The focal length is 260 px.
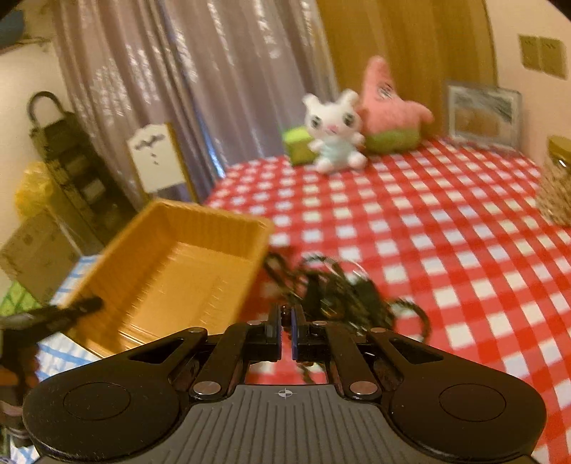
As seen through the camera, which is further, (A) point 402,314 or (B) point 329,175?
(B) point 329,175

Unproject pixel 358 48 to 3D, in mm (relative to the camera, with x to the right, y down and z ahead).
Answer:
(183, -496, 516)

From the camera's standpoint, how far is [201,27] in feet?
3.545

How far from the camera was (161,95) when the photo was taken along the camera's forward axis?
4.430 ft

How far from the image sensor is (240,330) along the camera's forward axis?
8.7 centimetres

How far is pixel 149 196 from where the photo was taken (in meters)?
1.548

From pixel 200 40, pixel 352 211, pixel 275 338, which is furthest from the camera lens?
pixel 200 40

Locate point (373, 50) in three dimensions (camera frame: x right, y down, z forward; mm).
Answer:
(222, -494, 512)

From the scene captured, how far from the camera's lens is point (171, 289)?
351 mm

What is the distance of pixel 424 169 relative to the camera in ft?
1.646

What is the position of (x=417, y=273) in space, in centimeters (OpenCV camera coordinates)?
(16.6, 3.5, 30.6)

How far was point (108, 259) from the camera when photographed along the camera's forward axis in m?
0.296

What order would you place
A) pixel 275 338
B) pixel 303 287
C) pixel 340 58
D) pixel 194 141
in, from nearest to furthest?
pixel 275 338 → pixel 303 287 → pixel 340 58 → pixel 194 141

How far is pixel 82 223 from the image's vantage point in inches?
59.56

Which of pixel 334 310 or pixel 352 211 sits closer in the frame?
pixel 334 310

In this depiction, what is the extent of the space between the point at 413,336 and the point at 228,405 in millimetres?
250

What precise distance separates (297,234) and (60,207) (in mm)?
1810

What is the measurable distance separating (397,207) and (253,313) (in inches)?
11.39

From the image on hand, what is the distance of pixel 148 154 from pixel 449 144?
147.9 centimetres

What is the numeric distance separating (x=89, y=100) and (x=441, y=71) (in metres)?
2.173

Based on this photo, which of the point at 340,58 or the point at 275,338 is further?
the point at 340,58

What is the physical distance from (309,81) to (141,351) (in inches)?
60.65

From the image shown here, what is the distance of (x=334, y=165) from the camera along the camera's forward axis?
562 millimetres
